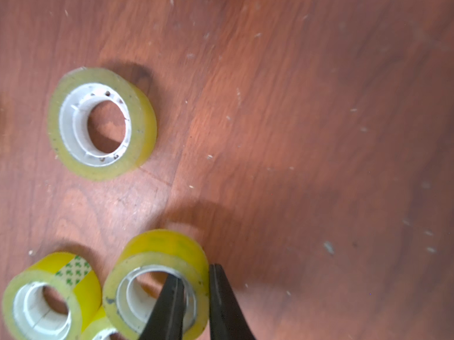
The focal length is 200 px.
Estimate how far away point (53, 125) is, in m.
0.092
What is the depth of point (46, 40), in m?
0.106
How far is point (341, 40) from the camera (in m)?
0.090
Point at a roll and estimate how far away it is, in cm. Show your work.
Pixel: (86, 87)
Edge pixels: (76, 174), (124, 79)
Size in the image = √((124 - 76)² + (174 - 79)²) = 106 px
Real size ≈ 4.7 cm
Depth = focal length · real size / size in the image = 200 · 4.7 / 106 = 8.9 cm
